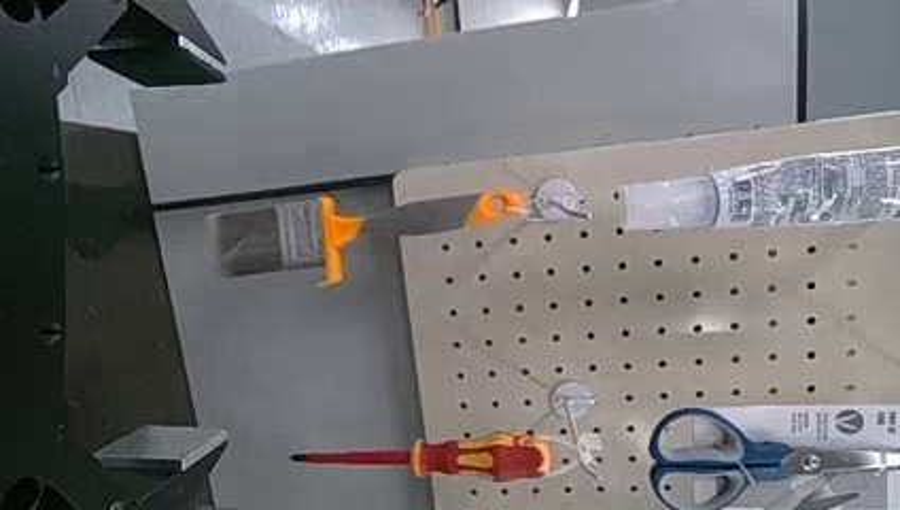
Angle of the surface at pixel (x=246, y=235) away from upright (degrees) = 70
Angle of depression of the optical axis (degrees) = 78
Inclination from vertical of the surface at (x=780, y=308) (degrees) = 89
